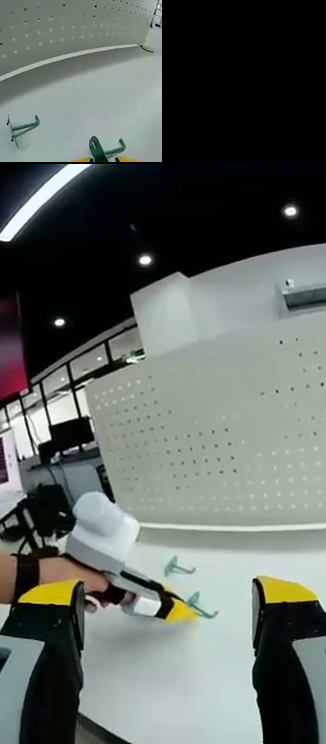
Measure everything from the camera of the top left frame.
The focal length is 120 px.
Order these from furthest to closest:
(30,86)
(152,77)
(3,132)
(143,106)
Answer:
(152,77) > (30,86) > (143,106) > (3,132)

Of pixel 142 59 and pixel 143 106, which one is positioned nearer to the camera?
pixel 143 106

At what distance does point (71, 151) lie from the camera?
11.9 cm

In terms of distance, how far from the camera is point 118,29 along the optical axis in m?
0.322

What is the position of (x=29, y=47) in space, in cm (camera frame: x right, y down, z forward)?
(-10.6, -7.1, 22.4)

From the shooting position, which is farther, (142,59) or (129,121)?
(142,59)

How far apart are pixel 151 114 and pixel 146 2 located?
1.202 feet

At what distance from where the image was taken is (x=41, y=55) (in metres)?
0.250

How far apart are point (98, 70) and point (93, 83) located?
1.76 inches

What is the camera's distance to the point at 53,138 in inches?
5.17

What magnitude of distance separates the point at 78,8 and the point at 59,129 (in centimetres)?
23.5

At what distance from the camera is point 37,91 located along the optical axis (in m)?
0.195

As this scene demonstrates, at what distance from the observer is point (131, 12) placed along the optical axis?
0.989 feet

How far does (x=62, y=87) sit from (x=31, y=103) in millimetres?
61

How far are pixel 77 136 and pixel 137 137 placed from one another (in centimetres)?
7.9

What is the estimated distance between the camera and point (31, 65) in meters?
0.249

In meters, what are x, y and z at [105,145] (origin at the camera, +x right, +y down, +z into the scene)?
(0.027, 0.075, 0.125)

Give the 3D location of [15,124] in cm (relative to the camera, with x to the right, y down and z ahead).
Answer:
(-9.4, 5.4, 14.4)

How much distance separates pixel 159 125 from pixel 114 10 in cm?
29.0

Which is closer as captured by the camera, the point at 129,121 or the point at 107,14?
the point at 129,121

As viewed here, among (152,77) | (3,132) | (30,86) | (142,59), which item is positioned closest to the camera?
(3,132)

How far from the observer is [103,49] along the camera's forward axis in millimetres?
343

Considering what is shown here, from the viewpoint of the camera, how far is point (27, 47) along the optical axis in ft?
0.726
